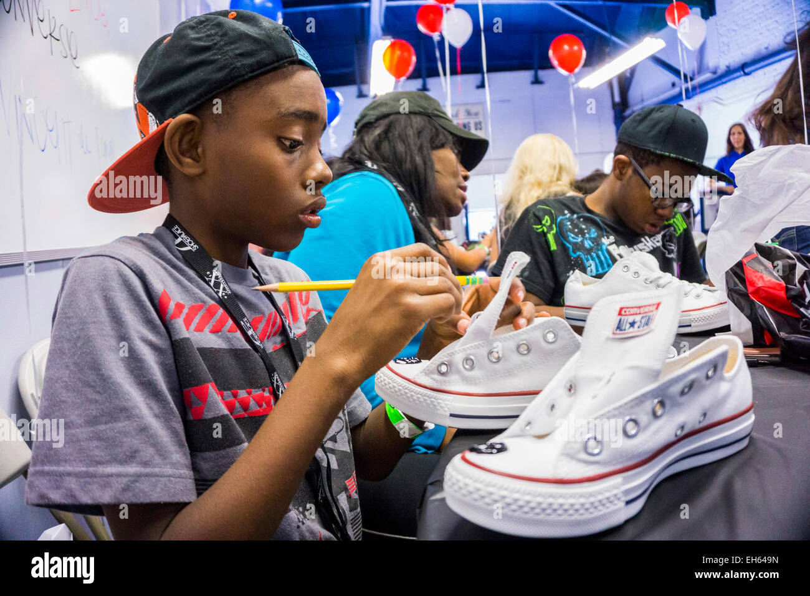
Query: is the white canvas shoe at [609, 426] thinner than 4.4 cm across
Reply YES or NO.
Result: NO
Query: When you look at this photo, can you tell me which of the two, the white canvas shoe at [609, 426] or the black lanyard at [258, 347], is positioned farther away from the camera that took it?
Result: Looks like the black lanyard.
